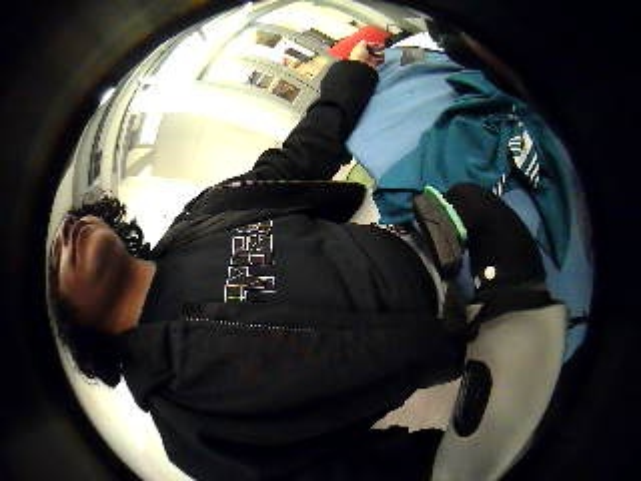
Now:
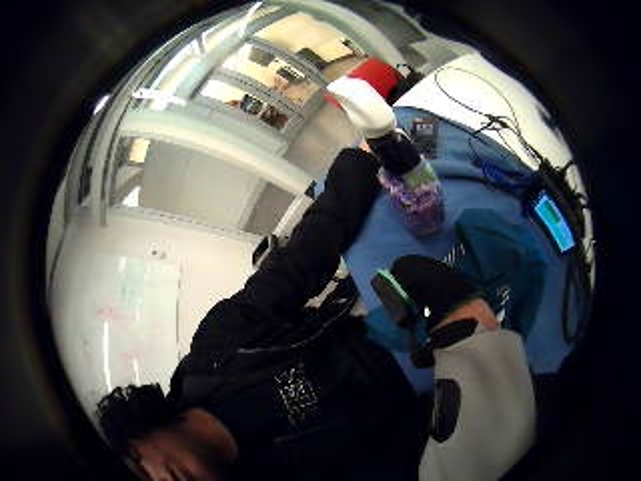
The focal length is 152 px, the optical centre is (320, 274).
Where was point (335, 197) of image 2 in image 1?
[335, 90]
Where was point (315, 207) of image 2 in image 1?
[315, 106]
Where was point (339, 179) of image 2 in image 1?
[336, 81]
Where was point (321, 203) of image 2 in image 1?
[321, 101]
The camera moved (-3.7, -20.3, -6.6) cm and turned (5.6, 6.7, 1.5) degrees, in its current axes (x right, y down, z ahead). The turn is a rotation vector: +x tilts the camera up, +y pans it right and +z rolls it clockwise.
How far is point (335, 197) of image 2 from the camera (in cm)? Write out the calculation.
In image 1: (335, 90)
Lens distortion: too large to triangulate
Estimated depth ≈ 29.6 cm
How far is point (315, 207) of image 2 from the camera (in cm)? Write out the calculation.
In image 1: (315, 106)
Lens distortion: too large to triangulate
Estimated depth ≈ 31.9 cm
